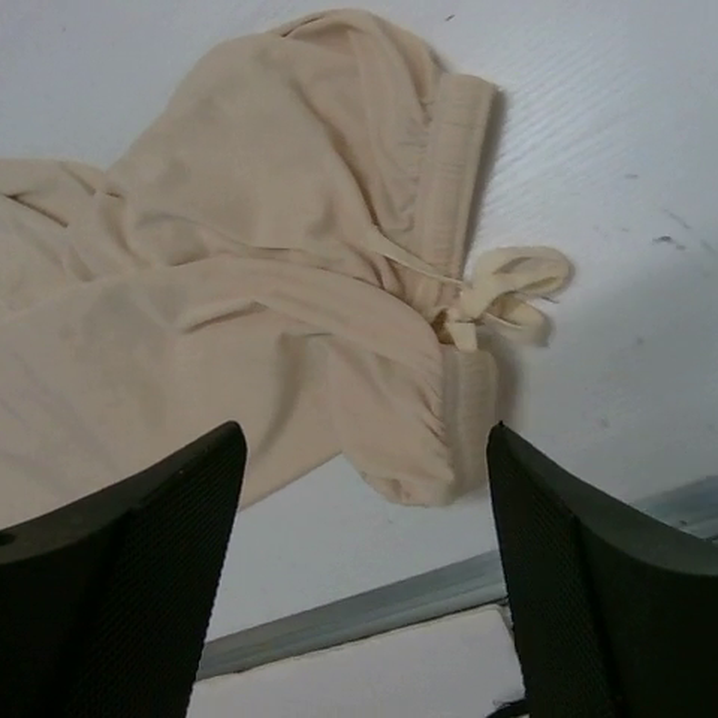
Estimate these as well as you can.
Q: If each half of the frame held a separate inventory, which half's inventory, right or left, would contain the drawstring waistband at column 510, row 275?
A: right
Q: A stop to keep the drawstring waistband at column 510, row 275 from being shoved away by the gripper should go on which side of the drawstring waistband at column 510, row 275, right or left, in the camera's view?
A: right
